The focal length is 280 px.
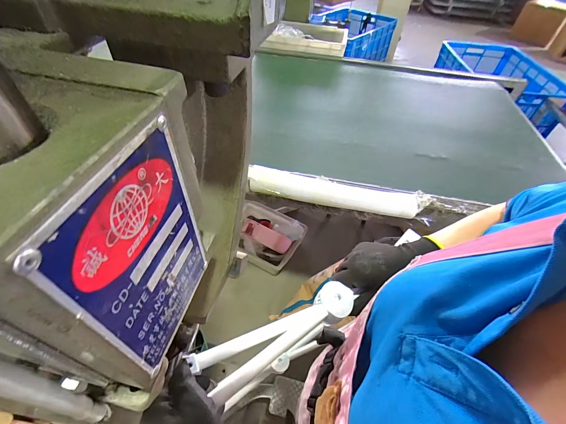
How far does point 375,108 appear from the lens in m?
1.215

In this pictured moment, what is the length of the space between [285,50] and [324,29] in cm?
45.8

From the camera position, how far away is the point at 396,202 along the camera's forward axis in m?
0.800

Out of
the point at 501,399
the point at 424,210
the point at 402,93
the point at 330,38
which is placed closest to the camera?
the point at 501,399

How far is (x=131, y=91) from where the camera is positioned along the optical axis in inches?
4.17

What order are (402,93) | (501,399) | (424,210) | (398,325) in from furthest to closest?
1. (402,93)
2. (424,210)
3. (398,325)
4. (501,399)

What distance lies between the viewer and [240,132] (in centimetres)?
20.4

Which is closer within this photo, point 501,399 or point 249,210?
point 501,399

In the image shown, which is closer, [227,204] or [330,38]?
[227,204]

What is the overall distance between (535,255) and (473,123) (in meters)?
1.316

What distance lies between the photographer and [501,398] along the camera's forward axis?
0.145 meters

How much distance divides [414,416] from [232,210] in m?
0.180

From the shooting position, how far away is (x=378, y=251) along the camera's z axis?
1.260ft

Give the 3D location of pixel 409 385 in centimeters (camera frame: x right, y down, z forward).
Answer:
(8.3, 11.4, 18.3)

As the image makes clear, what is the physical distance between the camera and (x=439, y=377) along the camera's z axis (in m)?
0.172

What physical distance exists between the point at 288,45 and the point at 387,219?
143.0cm

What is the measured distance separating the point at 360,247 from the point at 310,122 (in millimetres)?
838

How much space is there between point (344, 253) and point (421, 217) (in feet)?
3.410

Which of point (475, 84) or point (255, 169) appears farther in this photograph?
point (475, 84)

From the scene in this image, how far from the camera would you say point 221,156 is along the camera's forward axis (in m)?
0.214

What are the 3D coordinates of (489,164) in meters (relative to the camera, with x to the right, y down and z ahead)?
(0.763, -0.177, 1.023)

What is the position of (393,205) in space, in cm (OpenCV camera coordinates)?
(31.8, -1.9, 80.0)

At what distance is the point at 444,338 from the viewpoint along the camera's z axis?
0.638 feet
